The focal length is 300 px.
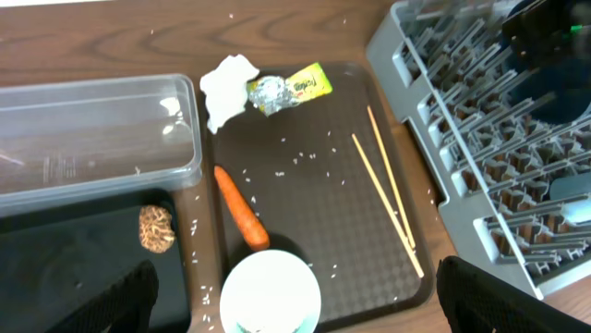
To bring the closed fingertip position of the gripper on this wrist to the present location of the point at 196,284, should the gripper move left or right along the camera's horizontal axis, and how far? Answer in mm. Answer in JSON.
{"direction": "left", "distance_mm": 133}

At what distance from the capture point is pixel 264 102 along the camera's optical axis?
476 mm

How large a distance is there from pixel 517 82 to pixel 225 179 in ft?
1.723

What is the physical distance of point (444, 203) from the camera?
0.463m

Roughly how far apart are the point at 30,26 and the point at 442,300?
0.668 meters

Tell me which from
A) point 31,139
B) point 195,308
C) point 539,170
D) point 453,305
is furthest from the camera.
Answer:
point 539,170

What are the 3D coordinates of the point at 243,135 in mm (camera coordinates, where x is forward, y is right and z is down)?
(469, -85, -49)

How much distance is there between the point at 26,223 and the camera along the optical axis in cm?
37.5

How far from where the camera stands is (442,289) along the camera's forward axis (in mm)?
94

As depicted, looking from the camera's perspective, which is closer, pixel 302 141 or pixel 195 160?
pixel 195 160

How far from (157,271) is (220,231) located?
93mm

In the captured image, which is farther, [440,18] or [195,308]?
[440,18]

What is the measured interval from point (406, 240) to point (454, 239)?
0.257 ft

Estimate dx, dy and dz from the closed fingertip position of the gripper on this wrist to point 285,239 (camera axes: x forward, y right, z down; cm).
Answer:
(33.3, -1.6, 6.9)

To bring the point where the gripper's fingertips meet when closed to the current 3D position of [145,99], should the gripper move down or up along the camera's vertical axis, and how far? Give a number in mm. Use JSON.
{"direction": "up", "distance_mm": 124}

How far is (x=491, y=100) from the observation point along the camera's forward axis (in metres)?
0.557

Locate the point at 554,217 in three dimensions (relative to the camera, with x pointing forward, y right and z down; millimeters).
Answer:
(498, 431, 85)

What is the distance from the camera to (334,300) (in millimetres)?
412

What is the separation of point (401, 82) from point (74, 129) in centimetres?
49.7

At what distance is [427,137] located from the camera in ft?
1.527

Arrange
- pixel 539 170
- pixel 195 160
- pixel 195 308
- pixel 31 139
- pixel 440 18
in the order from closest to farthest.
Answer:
1. pixel 195 160
2. pixel 195 308
3. pixel 31 139
4. pixel 539 170
5. pixel 440 18

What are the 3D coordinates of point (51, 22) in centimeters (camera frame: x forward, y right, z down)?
(48.6, -40.3, -23.6)

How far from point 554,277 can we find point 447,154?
9.39 inches

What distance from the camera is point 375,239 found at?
1.469 ft

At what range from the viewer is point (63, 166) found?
1.356 feet

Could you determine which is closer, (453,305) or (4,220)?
(453,305)

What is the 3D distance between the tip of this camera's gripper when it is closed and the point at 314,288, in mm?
300
